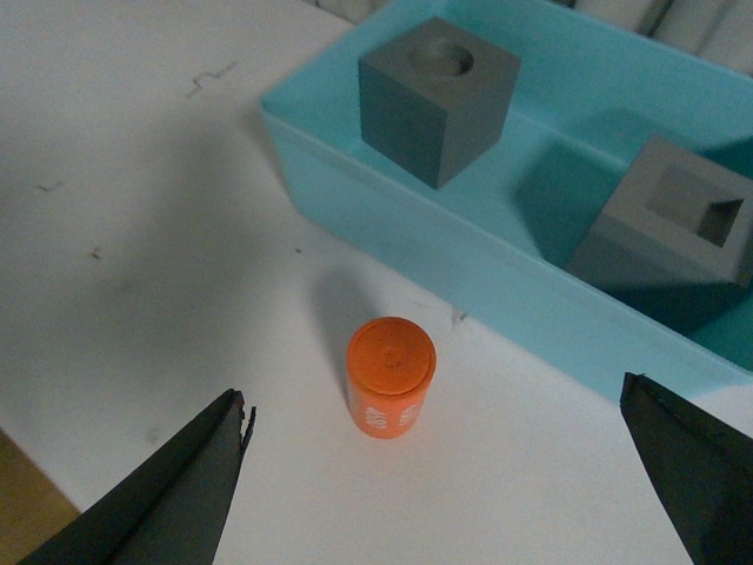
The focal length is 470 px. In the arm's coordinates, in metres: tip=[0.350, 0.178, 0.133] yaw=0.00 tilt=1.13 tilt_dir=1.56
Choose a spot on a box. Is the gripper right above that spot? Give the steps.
Box: pixel (487, 241)
Spot straight below the gripper: (380, 531)
Gap right in the image ~ 0.054 m
Gap up in the image ~ 0.128 m
Image right, in the arm's axes = (cos(yaw), sin(yaw)) = (cos(0.00), sin(0.00)) = (1.000, 0.000)
Image up, in the arm's axes = (-sin(yaw), cos(yaw)) = (0.000, 1.000)
Move = gap right * image right + gap up * image up = 0.054 * (1.000, 0.000) + 0.128 * (0.000, 1.000) = (0.054, 0.128) m
Goal = tip + move = (0.350, 0.178) + (0.054, 0.128) = (0.404, 0.306) m
Length of the move = sqrt(0.054**2 + 0.128**2) = 0.139 m
Lined up (within 0.02 m)? 0.139 >= 0.02, so no
